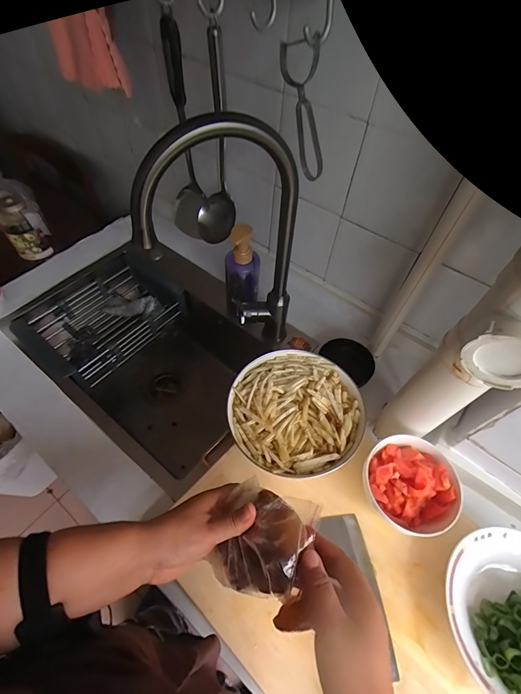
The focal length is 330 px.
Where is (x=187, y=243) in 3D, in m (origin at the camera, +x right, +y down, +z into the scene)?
(-0.182, -0.259, 0.832)

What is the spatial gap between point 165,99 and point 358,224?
0.588 m

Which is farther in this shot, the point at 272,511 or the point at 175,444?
the point at 175,444

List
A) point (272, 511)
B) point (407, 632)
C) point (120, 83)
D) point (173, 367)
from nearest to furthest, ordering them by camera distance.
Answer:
point (272, 511) < point (407, 632) < point (120, 83) < point (173, 367)

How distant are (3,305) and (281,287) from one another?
582mm

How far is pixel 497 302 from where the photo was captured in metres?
0.314

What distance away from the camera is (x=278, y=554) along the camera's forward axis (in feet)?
1.015

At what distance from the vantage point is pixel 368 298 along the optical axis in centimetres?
69.9

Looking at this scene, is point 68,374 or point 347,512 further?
point 68,374

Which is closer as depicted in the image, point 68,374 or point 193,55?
point 193,55

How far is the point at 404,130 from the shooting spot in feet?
1.584

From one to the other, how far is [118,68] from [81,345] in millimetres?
521

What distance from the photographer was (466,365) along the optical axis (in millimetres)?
335

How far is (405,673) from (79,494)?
50.0 cm

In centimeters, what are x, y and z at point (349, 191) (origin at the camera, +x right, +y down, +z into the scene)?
(15.6, -27.3, 58.4)

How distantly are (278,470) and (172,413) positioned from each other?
1.400ft

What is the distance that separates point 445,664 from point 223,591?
286mm

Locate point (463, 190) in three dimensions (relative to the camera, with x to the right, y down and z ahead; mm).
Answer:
(259, -201, 425)

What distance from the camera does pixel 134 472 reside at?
537 mm

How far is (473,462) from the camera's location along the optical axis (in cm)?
53.8

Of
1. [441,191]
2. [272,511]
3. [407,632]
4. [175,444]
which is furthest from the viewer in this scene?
[175,444]

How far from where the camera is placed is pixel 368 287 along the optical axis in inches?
27.00

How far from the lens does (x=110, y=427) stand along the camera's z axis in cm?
58.1
